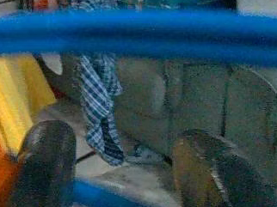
Ranking the spot at (138, 203) and the spot at (30, 19) by distance from the camera, which comes out farther? Tell me briefly.
The farther one is the spot at (138, 203).
From the camera's point of view, which is nearer: the blue bar @ (170, 33) or the spot at (104, 119)? Tell me briefly.
The blue bar @ (170, 33) is nearer the lens.
Q: distance between the blue bar @ (170, 33) and the spot at (138, 43)? I need it in cm. Tell me briefly.
That's roughly 0.9 cm.
What's the spatial distance between the spot at (41, 134) and the spot at (30, 19)? I need it in cm. Tell me briefly.
Somewhere around 2.9 cm.
